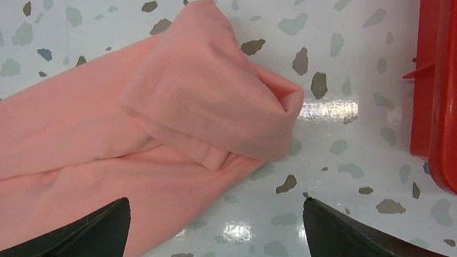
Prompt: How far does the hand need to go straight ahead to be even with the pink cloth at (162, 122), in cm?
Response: about 8.8 cm

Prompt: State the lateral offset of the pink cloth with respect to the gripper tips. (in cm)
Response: left 4.0 cm

